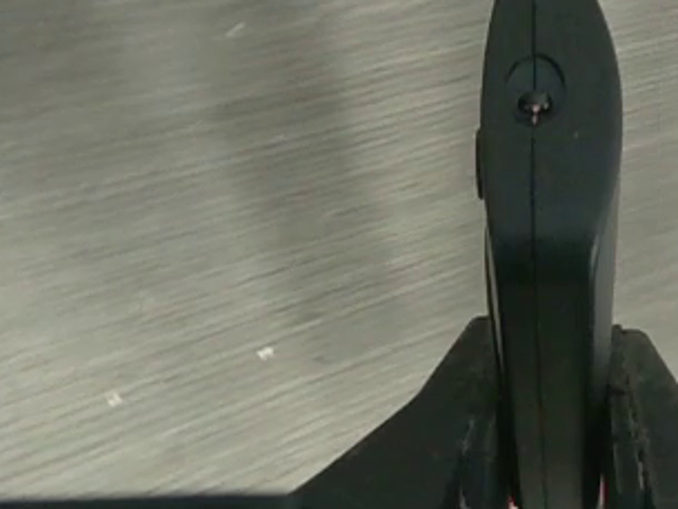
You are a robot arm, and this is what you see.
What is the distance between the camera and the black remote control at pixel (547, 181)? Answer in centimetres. That's 8.6 centimetres.
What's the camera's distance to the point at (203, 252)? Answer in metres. Approximately 0.223 metres.
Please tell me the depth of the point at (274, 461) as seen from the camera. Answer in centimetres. It's 25.7 centimetres away.
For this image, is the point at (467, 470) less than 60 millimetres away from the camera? No.
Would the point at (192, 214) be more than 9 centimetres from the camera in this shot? Yes.
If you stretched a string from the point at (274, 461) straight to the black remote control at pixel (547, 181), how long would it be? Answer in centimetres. The distance is about 18.4 centimetres.
